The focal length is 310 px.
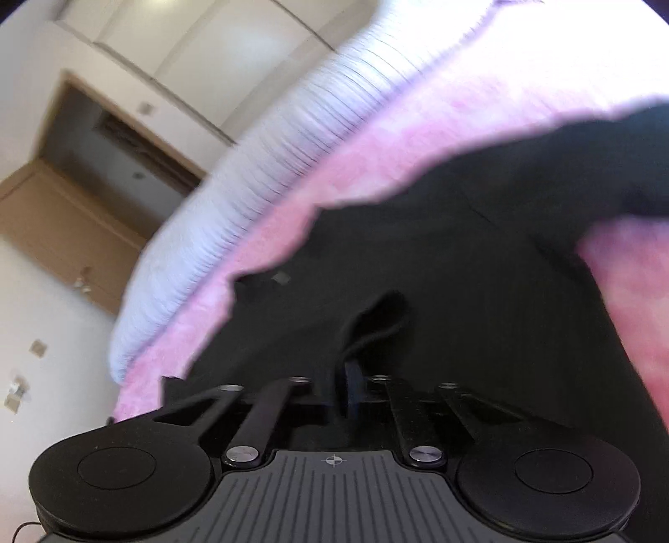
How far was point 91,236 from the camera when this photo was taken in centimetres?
149.8

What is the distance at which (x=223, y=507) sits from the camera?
4.1cm

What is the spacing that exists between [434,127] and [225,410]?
0.343 metres

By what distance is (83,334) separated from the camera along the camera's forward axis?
1280 millimetres

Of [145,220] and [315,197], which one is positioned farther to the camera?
[145,220]

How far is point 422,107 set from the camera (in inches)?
13.75

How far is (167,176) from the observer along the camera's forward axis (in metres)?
2.139

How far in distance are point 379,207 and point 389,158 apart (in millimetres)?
118

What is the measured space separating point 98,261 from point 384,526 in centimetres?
206.1

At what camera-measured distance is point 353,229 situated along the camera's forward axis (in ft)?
0.880

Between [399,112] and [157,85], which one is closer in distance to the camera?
[399,112]

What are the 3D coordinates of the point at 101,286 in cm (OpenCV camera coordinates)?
(-137.0, -2.8, 142.3)

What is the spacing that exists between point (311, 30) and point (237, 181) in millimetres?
1259

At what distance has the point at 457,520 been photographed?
0.128 ft

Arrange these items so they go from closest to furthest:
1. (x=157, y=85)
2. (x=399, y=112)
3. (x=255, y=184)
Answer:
(x=399, y=112) → (x=255, y=184) → (x=157, y=85)

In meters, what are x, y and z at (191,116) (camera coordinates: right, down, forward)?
(-0.808, -0.964, 1.379)

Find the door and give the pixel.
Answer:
(67, 217)

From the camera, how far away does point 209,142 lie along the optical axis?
4.877 feet
